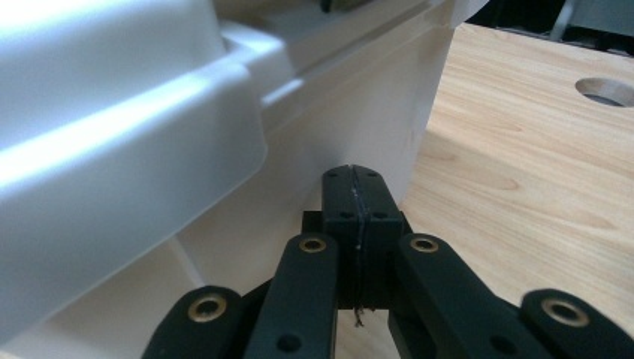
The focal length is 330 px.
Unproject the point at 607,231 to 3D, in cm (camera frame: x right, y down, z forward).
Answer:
(16.2, 2.9, 18.0)

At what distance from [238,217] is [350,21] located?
5.3cm

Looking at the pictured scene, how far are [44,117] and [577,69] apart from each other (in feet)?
1.33

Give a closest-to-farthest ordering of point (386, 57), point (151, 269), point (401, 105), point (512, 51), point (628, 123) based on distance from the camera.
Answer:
point (151, 269), point (386, 57), point (401, 105), point (628, 123), point (512, 51)

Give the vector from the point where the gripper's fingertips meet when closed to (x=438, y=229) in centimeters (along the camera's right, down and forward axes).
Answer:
(6.1, 2.2, 7.2)

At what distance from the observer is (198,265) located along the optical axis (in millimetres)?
74

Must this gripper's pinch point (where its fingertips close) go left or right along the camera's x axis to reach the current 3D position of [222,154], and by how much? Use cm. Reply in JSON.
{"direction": "left", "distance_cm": 2.6}

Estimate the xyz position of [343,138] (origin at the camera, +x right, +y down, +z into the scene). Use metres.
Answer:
(0.008, -0.012, 0.099)

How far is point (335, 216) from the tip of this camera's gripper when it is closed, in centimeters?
3.4

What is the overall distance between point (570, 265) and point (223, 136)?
19.0 centimetres

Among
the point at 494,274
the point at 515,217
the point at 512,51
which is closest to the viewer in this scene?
the point at 494,274

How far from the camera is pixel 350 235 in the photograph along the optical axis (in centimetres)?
7.8

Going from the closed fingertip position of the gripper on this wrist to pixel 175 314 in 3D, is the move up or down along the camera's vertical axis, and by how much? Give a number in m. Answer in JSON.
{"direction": "down", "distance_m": 0.016}

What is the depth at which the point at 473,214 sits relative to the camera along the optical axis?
0.625 feet

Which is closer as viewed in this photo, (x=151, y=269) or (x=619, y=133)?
(x=151, y=269)

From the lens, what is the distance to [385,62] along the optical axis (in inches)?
3.84

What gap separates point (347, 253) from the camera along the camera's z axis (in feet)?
0.26

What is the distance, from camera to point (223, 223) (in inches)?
2.93

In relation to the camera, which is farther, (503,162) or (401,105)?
(503,162)

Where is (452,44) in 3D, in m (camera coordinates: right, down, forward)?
(0.151, -0.150, 0.360)

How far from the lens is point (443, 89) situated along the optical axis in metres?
0.29

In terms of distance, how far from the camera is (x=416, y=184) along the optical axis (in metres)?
0.21

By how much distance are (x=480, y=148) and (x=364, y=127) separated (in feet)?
0.52

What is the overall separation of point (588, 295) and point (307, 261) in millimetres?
164

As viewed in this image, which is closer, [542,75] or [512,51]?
[542,75]

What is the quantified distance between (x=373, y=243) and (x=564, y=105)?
28.2 centimetres

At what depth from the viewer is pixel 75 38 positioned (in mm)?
39
